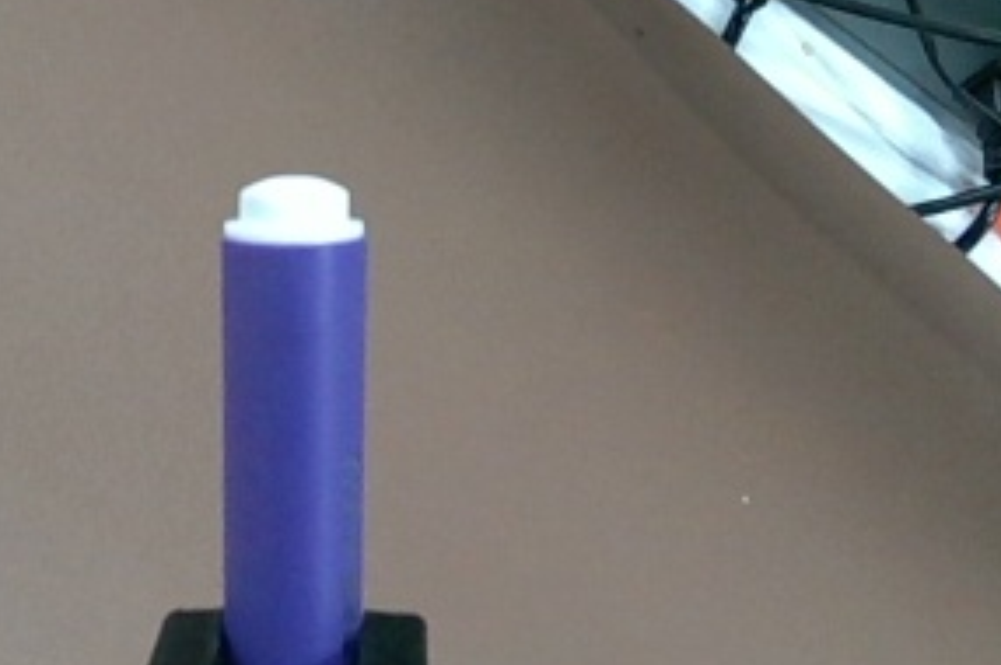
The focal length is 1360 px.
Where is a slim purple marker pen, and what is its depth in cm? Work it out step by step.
Location: (288, 558)
Edge pixels: (222, 593), (362, 593)
Apparent size = 362 − 222 = 140 px
True size ≈ 1.5 cm
Distance from the camera = focal length × true size ÷ apparent size = 1360 × 1.5 ÷ 140 = 14.6 cm
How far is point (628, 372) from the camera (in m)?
0.38
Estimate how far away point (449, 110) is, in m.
0.39
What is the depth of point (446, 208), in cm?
37.4
